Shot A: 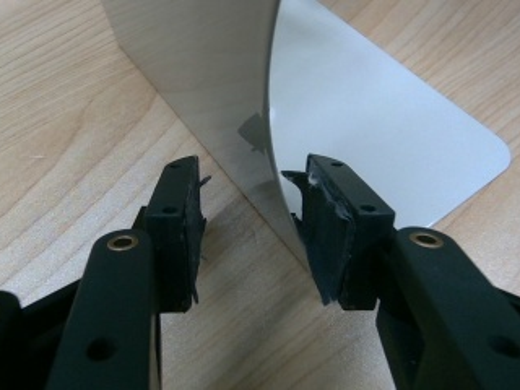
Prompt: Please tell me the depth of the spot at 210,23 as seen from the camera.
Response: Estimated at 7.0 cm.

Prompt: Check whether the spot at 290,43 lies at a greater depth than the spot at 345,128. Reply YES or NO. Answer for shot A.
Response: YES.

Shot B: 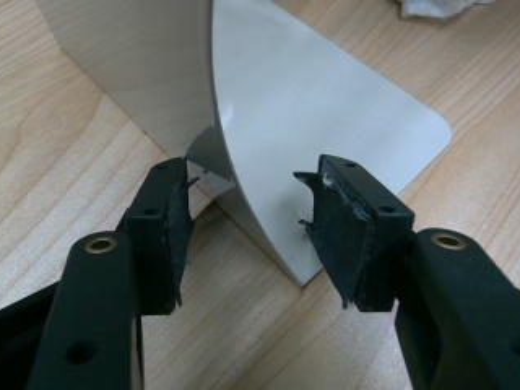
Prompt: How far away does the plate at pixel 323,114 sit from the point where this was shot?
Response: The depth is 13.3 cm.

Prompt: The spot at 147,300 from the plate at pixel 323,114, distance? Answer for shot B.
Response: Best guess: 9.3 cm.

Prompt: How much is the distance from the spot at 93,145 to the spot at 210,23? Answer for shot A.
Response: Around 7.7 cm.

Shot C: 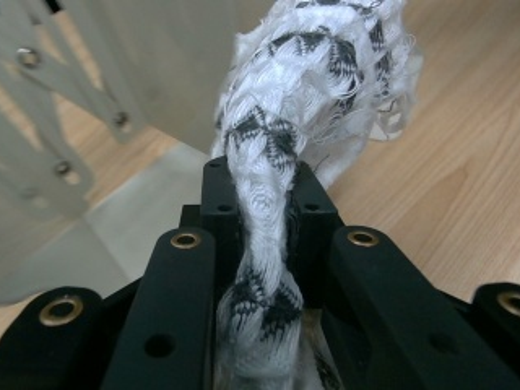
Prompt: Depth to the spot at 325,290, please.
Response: Around 8.0 cm.

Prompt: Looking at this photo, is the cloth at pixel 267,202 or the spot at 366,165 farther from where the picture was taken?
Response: Looks like the spot at 366,165.

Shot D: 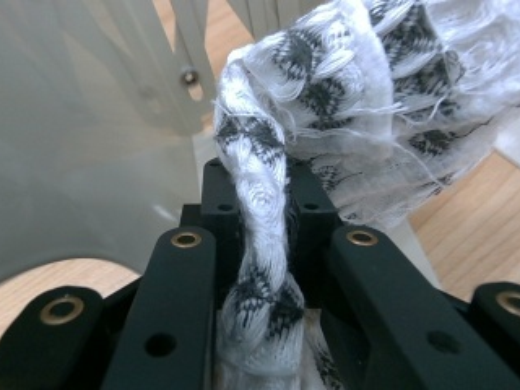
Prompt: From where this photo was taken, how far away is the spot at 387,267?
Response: About 6.7 cm.

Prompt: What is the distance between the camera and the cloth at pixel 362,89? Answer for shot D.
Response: Depth: 8.9 cm.

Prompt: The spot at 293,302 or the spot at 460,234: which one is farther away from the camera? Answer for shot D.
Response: The spot at 460,234, by depth.

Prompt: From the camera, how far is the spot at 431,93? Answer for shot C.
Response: It's 23.0 cm away.

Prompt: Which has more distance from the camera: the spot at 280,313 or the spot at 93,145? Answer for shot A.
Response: The spot at 93,145 sits farther back.

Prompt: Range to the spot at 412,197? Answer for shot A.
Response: Roughly 11.8 cm.

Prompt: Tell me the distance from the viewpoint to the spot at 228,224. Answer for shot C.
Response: About 8.1 cm from the camera.

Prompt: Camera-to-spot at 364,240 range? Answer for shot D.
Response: Looks like 7.8 cm.

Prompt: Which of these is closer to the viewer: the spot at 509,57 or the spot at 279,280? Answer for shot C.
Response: The spot at 279,280 sits closer.

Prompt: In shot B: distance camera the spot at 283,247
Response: Roughly 10.8 cm.

